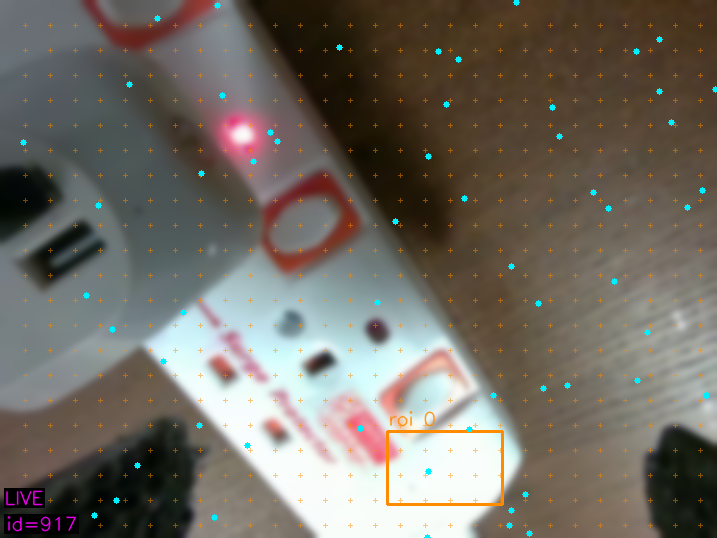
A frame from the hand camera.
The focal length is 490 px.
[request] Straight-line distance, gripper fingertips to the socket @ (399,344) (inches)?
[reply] 1.3 inches
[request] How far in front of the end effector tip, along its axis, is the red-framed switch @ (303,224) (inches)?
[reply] 1.3 inches
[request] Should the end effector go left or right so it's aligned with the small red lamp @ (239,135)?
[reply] left
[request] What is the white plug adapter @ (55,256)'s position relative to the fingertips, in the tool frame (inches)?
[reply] 2.3 inches left, 1.6 inches up and 0.1 inches back
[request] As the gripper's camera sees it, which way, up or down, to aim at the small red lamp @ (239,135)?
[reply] up
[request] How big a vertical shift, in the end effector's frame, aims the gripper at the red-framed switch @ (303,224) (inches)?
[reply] 1.3 inches up
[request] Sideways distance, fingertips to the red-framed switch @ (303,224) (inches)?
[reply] 1.1 inches left
